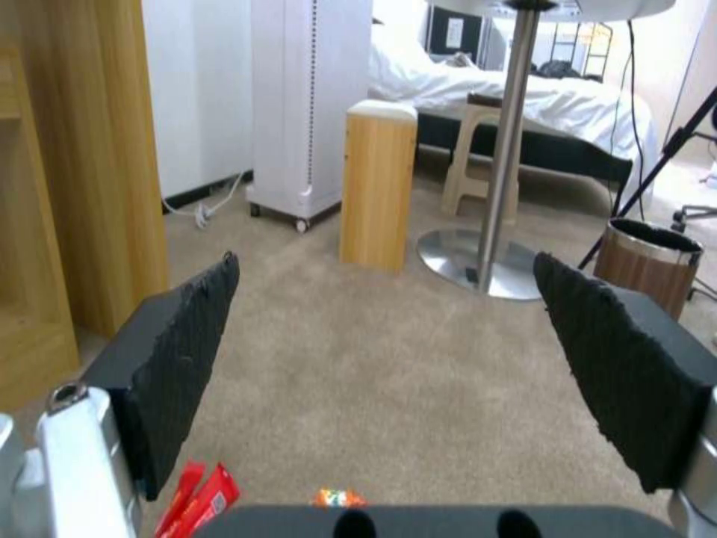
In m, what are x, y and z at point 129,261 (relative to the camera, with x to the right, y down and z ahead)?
(-0.500, -0.009, 0.780)

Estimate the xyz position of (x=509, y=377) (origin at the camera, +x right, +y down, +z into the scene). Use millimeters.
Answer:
(373, 205, 894)

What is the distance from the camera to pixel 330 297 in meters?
1.134

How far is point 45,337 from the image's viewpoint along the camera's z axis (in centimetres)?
73.7

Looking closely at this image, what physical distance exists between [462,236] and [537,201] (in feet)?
3.209

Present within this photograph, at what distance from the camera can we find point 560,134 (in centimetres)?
210.0

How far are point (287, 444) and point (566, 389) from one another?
67.1 cm

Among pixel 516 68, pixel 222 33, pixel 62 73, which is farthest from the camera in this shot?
pixel 222 33

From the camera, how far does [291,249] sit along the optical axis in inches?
55.09

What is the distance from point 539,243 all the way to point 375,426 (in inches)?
51.05

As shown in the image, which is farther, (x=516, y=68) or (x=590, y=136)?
(x=590, y=136)

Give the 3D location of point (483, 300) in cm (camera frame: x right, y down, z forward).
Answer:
(41.5, 8.2, 120.9)

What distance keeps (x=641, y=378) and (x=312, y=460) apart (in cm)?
64.7

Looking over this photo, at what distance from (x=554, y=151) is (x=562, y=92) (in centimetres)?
25.2

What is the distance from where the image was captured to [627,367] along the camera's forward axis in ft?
0.282

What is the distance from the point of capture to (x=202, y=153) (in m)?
1.742

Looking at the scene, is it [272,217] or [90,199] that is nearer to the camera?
[90,199]

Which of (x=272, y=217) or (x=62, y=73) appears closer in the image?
(x=62, y=73)

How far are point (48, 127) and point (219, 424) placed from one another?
1.966 ft

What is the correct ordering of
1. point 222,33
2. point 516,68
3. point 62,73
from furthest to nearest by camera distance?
point 222,33 → point 516,68 → point 62,73

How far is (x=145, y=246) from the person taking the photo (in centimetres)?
75.2

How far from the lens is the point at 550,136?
213.1 centimetres

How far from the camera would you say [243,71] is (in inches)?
73.60
